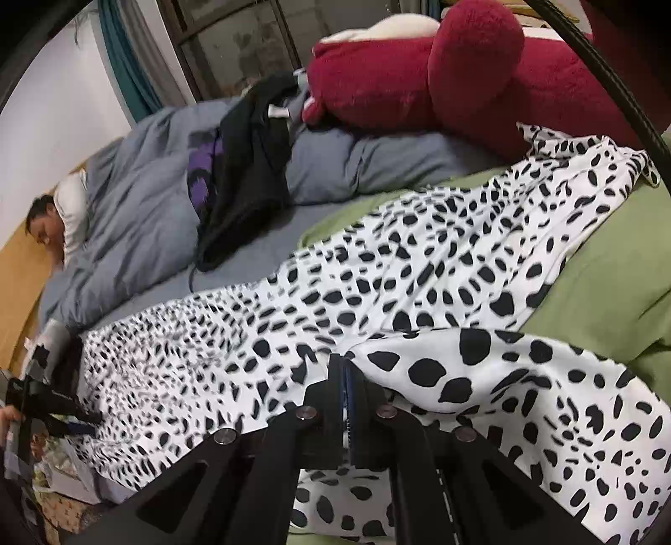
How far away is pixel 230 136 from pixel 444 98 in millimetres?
321

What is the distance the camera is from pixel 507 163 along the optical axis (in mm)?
263

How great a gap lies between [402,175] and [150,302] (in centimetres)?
48.9

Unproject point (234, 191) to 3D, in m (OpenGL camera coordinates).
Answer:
(-0.153, 0.142, -0.347)

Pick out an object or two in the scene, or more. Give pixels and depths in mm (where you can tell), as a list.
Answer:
- big red plush toy (440, 71)
- green blanket (608, 268)
- grey duvet (139, 218): 417 mm

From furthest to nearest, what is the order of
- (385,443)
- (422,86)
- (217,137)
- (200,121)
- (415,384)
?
1. (200,121)
2. (217,137)
3. (422,86)
4. (415,384)
5. (385,443)

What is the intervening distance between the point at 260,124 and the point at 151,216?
293 millimetres

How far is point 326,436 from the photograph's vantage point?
6.9 cm

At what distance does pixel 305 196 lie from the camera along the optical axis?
15.72 inches

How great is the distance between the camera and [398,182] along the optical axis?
34.6cm

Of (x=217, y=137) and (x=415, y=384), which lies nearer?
(x=415, y=384)

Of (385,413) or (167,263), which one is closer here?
(385,413)

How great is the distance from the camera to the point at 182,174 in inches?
17.32

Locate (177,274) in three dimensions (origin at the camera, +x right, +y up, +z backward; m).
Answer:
(-0.297, 0.021, -0.418)

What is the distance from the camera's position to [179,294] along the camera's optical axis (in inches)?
14.86

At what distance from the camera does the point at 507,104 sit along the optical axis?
0.181m

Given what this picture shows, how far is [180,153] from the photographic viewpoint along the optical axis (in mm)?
478

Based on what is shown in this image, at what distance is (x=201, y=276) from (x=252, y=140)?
23.7 cm
